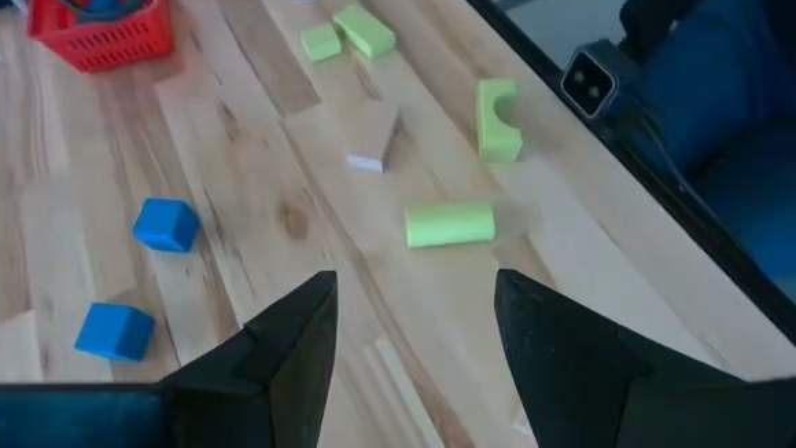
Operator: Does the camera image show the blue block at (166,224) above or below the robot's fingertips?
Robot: above
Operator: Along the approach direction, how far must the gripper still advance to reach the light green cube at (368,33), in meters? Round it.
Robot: 0.36 meters
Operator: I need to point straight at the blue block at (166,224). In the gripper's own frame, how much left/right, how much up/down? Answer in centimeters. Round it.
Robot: 16 centimeters to the left, 6 centimeters down
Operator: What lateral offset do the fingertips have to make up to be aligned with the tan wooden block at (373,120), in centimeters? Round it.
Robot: 2 centimeters to the left
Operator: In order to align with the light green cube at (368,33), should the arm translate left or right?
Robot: left
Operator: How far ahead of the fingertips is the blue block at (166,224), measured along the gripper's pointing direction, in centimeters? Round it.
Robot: 20 centimeters
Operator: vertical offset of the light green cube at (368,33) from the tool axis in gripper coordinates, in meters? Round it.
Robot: 0.07 meters up
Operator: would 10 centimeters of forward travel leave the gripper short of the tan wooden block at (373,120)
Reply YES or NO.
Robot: YES
